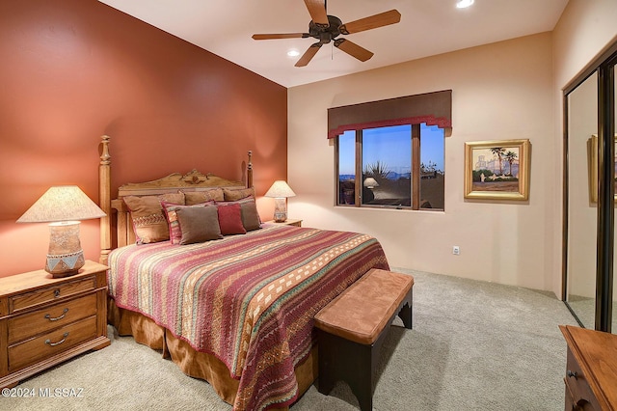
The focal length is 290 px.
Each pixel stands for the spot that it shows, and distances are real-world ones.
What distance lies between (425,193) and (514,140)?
1.24m

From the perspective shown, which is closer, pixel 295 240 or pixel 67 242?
pixel 67 242

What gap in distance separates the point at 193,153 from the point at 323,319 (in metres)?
2.82

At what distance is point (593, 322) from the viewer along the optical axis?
241 cm

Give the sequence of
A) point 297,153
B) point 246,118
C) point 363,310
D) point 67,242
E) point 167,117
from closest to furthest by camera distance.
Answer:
point 363,310, point 67,242, point 167,117, point 246,118, point 297,153

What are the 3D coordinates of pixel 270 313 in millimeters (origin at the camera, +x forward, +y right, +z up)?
(1524, -197, -556)

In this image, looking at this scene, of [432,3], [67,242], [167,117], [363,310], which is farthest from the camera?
[167,117]

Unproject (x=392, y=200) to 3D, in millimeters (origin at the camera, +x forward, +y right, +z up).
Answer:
(4609, 1320, 83)

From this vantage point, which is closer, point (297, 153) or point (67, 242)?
point (67, 242)

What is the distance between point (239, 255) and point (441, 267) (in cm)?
301

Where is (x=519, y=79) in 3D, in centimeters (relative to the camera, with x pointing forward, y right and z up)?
(352, 252, 150)

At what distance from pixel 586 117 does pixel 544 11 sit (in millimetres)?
1244

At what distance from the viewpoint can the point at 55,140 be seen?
253cm

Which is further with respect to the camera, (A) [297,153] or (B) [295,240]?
(A) [297,153]

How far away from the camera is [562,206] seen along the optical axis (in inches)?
125

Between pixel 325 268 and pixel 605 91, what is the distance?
2461mm

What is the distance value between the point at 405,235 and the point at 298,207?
1955 mm

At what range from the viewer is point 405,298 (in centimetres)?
238

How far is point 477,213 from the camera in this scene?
151 inches

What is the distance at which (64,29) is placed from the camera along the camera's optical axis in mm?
2553

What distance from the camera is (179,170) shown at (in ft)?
11.6

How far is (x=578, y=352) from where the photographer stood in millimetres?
1082

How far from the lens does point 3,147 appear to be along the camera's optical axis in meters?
2.25
